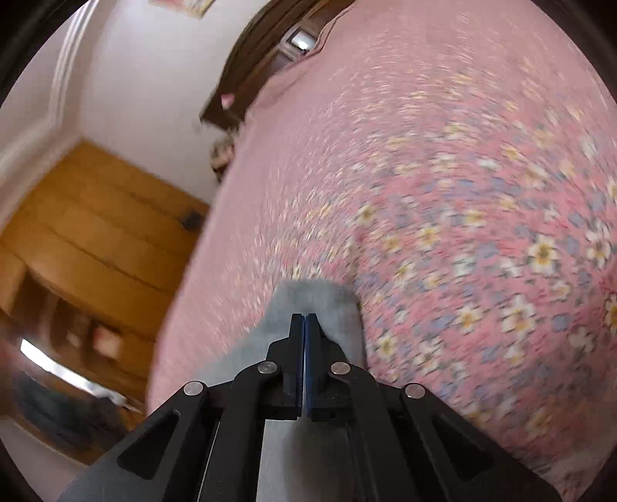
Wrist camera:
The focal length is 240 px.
From the lens, the spot at pixel (111, 315) is about 1.41 m away.
From the lens, the spot at pixel (111, 345) is about 1.37 m away.
From the lens, the spot at pixel (147, 128) is about 1.98 m away.
From the lens, the spot at pixel (225, 136) is about 1.94 m away.
From the lens, the spot at pixel (193, 120) is about 2.03 m away.
From the lens, the spot at pixel (152, 267) is about 1.89 m away.
The spot at pixel (147, 194) lies at roughly 2.20 m from the camera.
The straight-line distance between the spot at pixel (111, 345) and the spot at pixel (111, 315) is 0.26 m.
